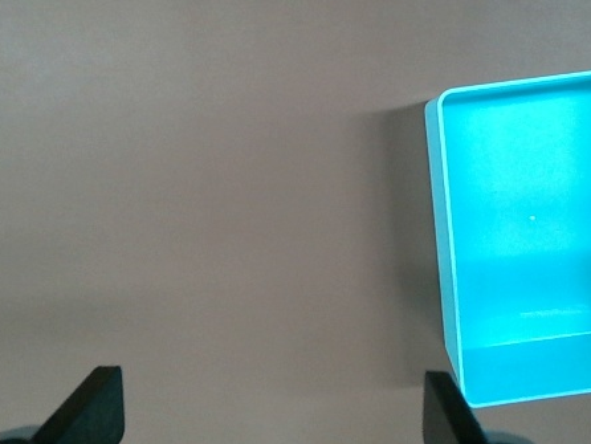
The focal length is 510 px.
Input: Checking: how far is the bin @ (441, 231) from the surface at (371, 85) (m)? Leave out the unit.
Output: 0.176
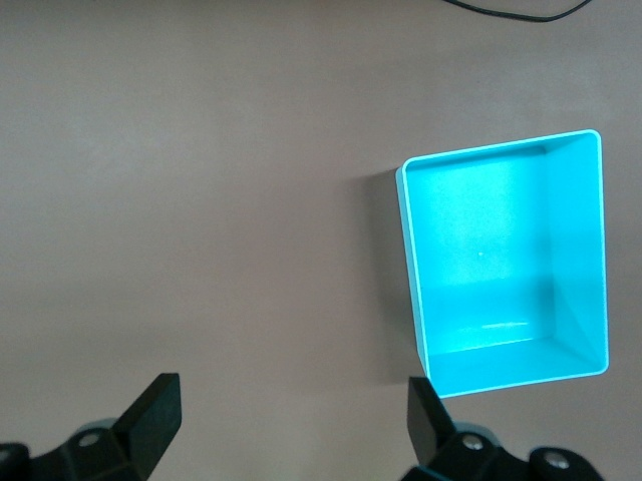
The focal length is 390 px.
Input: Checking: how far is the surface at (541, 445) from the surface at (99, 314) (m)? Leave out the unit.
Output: 0.753
